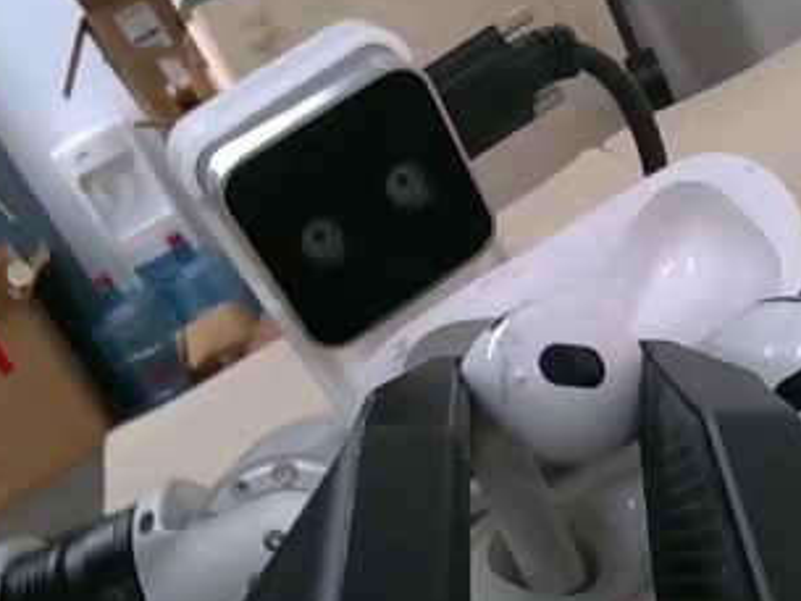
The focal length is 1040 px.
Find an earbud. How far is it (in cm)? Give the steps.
Position in the image: (550, 371)
Edges: (502, 318), (626, 442)
Apparent span = √((626 − 502)² + (442 − 318)²) = 175 px
Actual span ≈ 1.6 cm
Distance from the camera = focal length × actual span / apparent span = 1040 × 1.6 / 175 = 9.5 cm
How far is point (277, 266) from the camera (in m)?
0.187
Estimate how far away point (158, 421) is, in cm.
71.9
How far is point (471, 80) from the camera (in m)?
0.206
